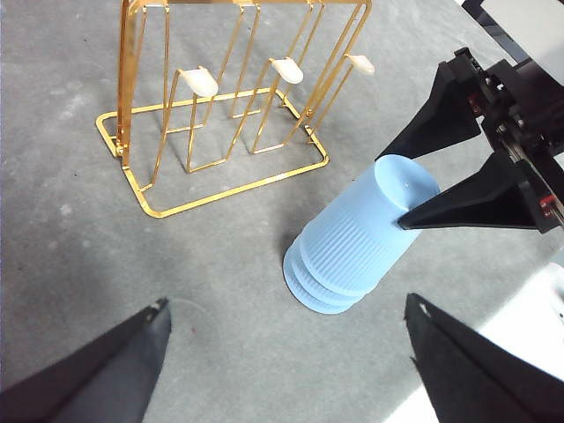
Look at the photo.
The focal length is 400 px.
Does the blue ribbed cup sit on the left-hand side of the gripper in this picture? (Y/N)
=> N
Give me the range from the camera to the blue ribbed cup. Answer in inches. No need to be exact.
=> 12 in
